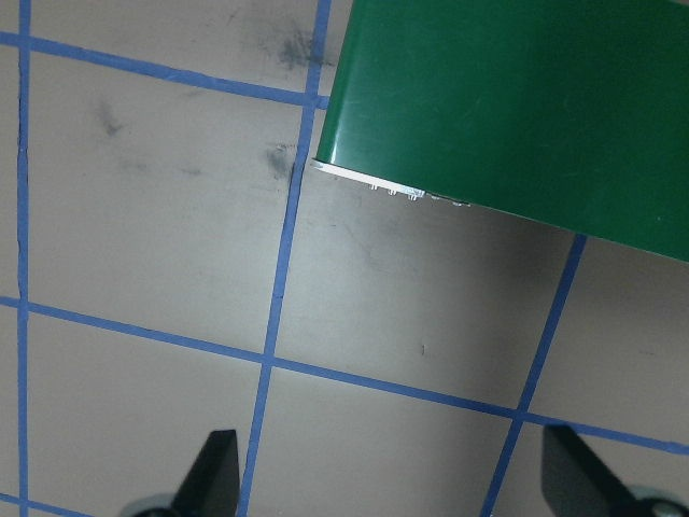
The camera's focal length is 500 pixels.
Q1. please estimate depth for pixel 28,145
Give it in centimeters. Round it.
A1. About 42 cm.

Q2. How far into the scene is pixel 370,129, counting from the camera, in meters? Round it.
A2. About 0.32 m.

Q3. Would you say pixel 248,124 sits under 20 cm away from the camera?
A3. No.

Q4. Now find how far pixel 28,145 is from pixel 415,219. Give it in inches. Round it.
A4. About 13 in.

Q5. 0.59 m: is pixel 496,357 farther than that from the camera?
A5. No.

